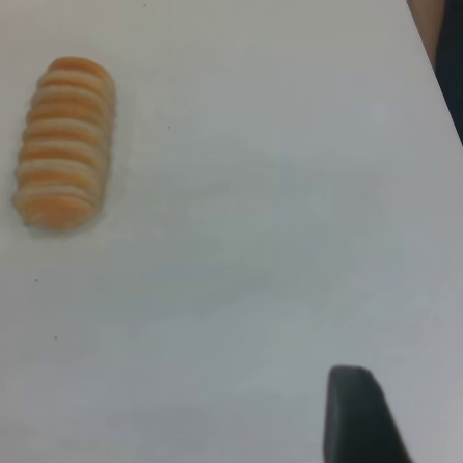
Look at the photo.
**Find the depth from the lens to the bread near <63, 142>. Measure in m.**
0.448 metres.

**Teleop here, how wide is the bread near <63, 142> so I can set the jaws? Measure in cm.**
6.4 centimetres.

